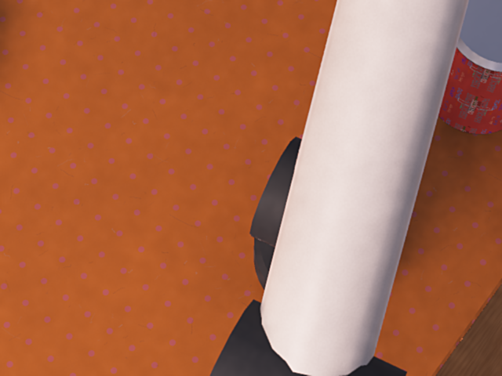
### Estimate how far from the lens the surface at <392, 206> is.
53.3 cm.

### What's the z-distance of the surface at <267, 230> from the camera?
78.7 cm.

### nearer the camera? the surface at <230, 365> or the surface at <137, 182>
The surface at <230, 365>.

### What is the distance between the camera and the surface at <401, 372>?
55.8 cm.

